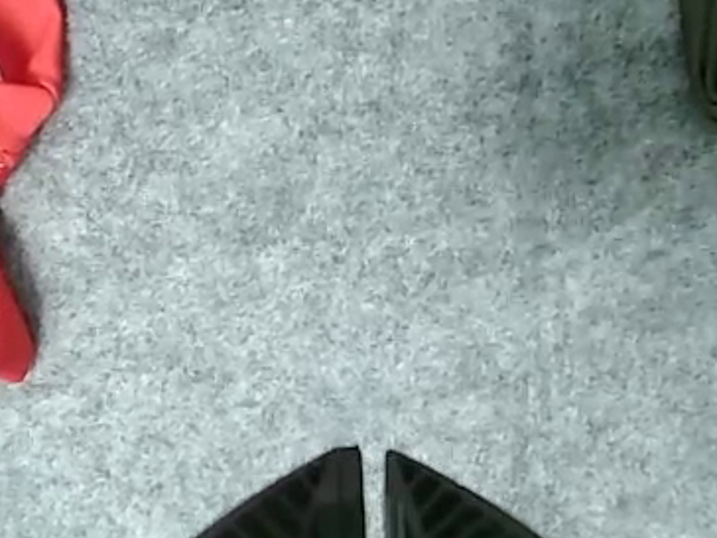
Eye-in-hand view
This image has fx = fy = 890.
Pixel x=318, y=125 and the table at x=379, y=200: distance? -> From pixel x=318, y=125 to the table at x=379, y=200 it is 0.8in.
How much distance separates the camera from the table at x=379, y=200? -> Judging by eye, the table at x=379, y=200 is 7.9in from the camera.
Which is further off, pixel x=436, y=489 or pixel x=65, y=56? -> Of pixel x=436, y=489 and pixel x=65, y=56, the one sitting further away is pixel x=65, y=56.
